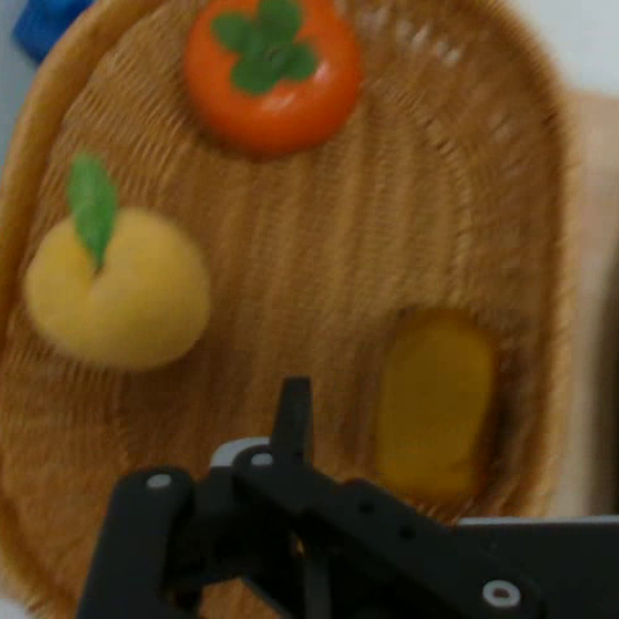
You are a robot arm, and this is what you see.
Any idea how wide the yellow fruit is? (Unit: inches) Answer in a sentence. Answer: I'd estimate 3.2 inches.
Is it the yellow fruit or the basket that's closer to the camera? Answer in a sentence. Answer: The yellow fruit sits closer.
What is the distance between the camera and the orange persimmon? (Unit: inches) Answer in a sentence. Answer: I'd estimate 15.1 inches.
